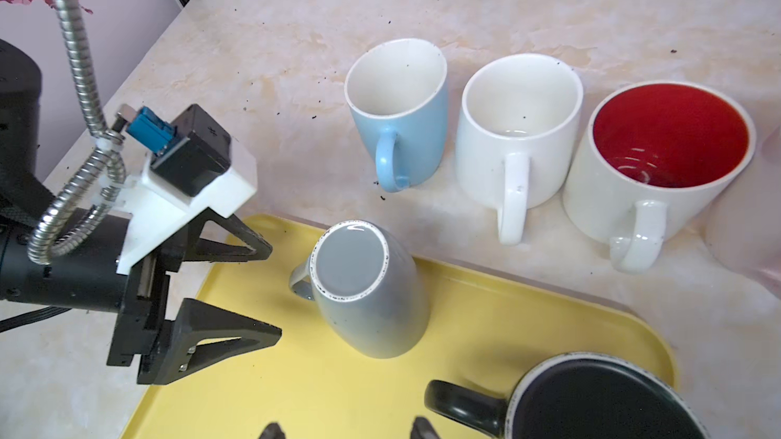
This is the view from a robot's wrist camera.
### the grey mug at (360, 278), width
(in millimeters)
68 mm

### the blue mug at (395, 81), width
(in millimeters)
72 mm

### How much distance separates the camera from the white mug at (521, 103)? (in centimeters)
29.5 cm

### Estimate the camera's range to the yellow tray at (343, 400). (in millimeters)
286 mm

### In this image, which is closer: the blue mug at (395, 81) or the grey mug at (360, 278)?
the grey mug

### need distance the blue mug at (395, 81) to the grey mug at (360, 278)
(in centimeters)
19.0 cm

